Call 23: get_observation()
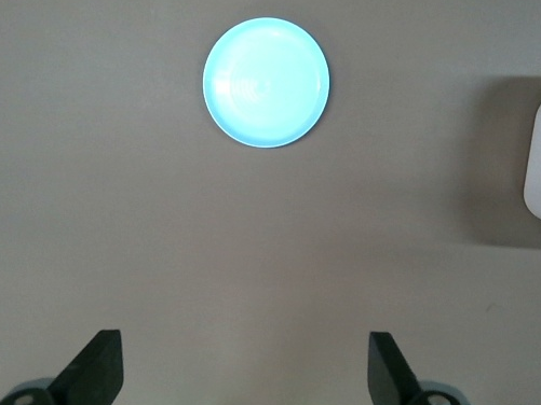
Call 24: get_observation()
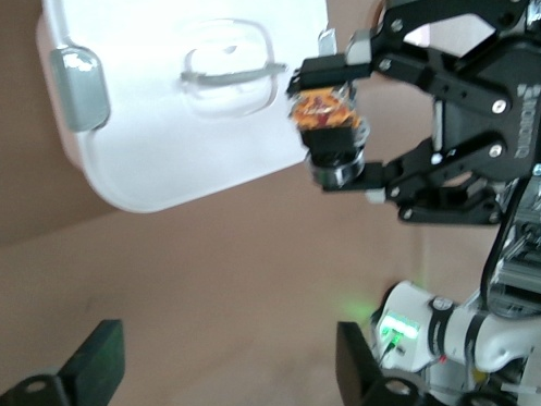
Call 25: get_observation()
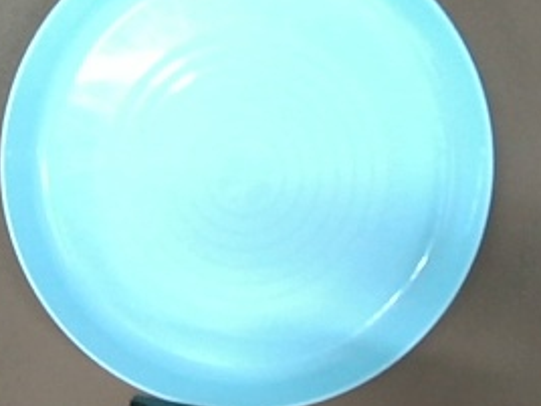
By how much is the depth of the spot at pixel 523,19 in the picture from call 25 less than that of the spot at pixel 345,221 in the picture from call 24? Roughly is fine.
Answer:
0.53 metres
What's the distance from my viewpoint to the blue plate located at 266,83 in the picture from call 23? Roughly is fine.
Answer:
0.62 metres
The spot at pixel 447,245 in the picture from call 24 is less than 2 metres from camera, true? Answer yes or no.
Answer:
yes
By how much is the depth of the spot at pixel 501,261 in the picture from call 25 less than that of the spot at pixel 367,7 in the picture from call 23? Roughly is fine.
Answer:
0.28 metres
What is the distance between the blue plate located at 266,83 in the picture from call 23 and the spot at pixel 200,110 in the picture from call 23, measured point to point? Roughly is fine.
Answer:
0.11 metres
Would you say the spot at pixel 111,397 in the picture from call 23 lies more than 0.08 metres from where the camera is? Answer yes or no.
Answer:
yes
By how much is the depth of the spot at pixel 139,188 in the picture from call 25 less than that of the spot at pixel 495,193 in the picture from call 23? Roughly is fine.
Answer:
0.33 metres
